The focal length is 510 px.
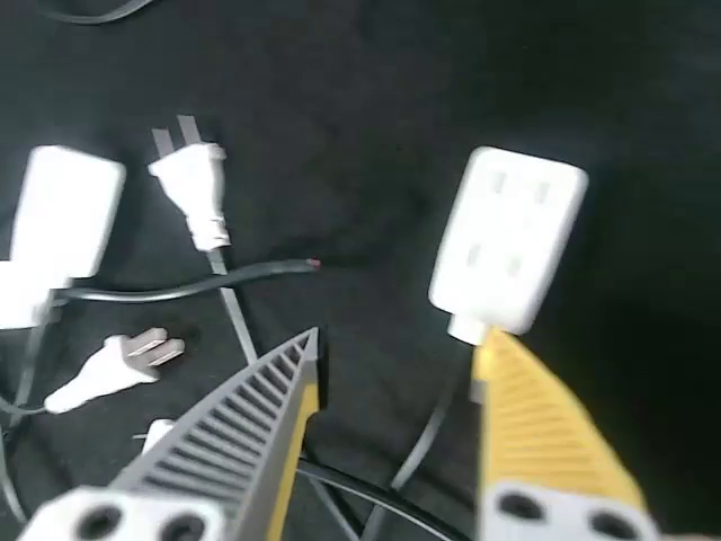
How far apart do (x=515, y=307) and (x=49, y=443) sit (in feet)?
0.657

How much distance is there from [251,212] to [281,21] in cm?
6.9

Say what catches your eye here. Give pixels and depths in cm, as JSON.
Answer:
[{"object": "white outlet socket", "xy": [509, 241], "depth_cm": 15.6}]

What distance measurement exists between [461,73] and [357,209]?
5.4 cm

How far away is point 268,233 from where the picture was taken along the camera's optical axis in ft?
0.609

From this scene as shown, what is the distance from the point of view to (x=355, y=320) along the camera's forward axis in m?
0.175

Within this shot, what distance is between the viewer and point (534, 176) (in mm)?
154

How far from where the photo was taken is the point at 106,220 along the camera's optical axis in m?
0.208

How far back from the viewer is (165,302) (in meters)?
0.200

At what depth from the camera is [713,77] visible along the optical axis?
141mm

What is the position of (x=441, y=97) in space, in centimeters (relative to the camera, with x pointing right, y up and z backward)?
(3.0, 5.3, -16.5)

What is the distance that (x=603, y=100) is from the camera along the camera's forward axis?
150 mm

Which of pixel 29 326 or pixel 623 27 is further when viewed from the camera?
pixel 29 326

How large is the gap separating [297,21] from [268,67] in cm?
1.8

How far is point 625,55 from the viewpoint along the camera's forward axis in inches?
5.83

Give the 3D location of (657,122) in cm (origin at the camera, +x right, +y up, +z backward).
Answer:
(8.7, 4.0, -14.5)

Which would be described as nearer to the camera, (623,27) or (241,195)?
(623,27)

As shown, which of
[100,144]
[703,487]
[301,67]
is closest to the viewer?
[703,487]
